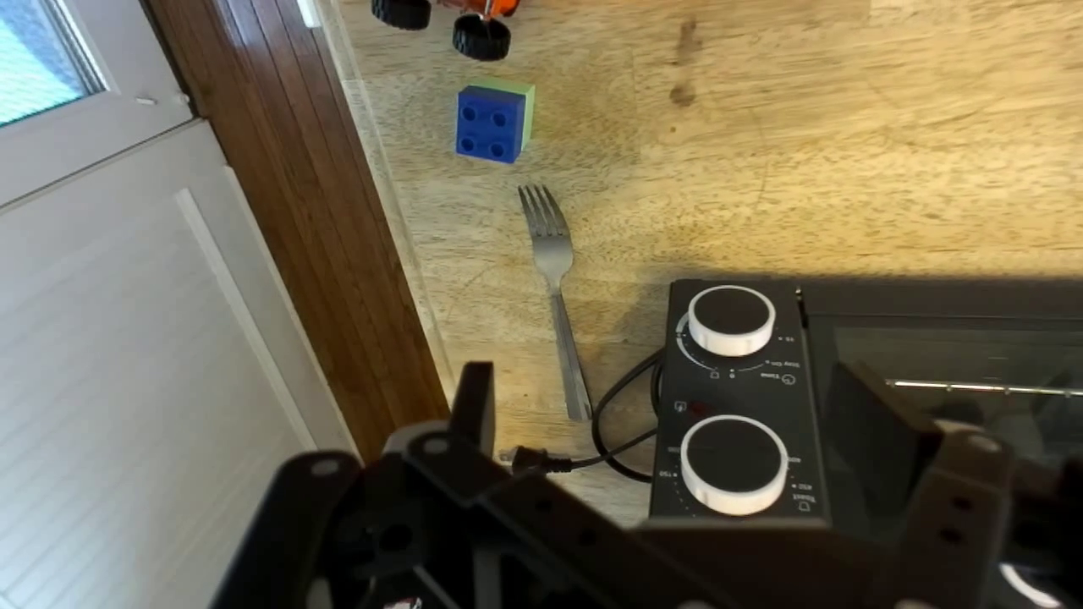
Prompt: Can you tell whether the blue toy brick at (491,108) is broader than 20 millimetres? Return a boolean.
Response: True

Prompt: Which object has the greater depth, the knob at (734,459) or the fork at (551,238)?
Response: fork

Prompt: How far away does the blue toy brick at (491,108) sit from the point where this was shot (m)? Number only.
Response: 0.316

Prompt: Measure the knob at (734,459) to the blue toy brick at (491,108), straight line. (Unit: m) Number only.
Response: 0.204

